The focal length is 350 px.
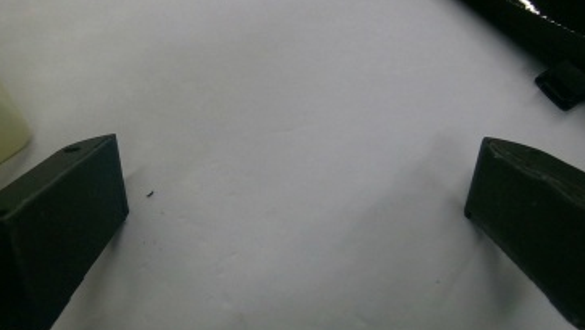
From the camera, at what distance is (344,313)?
88 mm

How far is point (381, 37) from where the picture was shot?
0.124 meters

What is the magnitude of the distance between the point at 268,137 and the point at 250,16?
0.160ft

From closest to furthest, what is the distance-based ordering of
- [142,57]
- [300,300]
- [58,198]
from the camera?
[58,198] < [300,300] < [142,57]

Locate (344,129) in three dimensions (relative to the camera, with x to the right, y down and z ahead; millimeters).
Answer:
(16, -11, 109)

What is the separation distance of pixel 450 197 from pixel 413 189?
0.011 m

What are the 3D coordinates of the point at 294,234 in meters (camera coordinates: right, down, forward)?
(0.000, 0.019, 0.095)

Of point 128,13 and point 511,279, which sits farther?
point 128,13

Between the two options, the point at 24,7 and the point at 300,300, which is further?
the point at 24,7

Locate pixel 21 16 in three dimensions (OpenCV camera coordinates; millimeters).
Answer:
(-95, -52, 116)

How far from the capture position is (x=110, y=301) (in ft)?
0.278

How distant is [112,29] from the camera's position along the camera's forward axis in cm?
11.7

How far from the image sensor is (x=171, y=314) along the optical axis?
0.279 feet

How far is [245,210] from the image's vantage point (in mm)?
97

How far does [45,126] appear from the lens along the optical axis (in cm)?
10.2

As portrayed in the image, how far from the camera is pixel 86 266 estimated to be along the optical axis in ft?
0.226

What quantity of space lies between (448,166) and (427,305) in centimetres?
4.0

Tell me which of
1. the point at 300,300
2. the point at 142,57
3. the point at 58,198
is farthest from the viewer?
the point at 142,57

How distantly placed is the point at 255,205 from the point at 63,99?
7.0cm

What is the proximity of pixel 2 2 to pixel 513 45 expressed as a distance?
0.604ft

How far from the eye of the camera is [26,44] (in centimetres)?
11.2

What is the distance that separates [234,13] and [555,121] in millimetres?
113

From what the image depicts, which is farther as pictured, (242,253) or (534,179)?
(242,253)
